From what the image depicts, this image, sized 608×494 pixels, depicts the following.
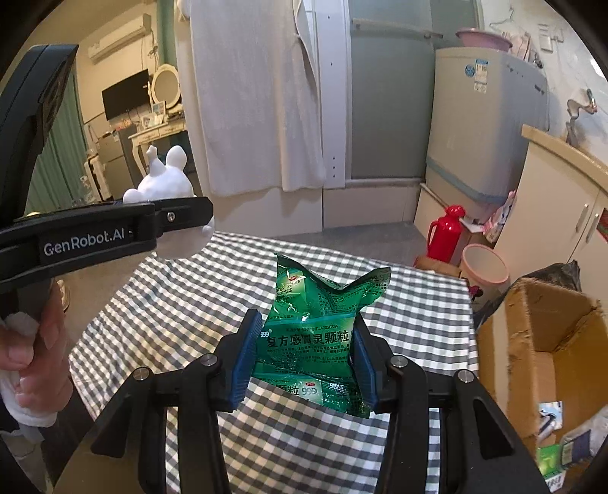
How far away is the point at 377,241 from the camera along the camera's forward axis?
125.1 cm

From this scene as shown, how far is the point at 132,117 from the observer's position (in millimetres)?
1842

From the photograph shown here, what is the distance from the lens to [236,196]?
3.715 ft

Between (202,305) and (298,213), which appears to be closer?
(202,305)

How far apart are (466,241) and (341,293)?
103.0 centimetres

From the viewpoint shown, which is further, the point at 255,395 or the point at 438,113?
the point at 438,113

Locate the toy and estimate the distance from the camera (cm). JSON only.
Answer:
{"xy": [167, 182], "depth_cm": 11.9}

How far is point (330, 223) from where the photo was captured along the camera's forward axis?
1340 mm

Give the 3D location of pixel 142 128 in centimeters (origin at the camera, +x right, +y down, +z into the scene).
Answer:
(-171.0, -134.8, 178.3)

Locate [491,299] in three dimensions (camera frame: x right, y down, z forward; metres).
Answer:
(0.743, 0.174, 0.703)

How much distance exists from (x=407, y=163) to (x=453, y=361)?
3.903 feet

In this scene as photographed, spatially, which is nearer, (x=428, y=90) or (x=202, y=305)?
(x=202, y=305)

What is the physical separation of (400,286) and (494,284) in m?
0.684

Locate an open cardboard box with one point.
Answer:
[547,342]

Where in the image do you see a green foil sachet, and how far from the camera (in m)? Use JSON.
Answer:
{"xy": [319, 327], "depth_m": 0.102}

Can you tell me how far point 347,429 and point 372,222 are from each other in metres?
1.289

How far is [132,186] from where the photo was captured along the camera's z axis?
210.4cm

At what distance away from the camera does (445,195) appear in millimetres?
977

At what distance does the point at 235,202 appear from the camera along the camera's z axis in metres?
1.153

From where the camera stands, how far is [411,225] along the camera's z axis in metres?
1.352
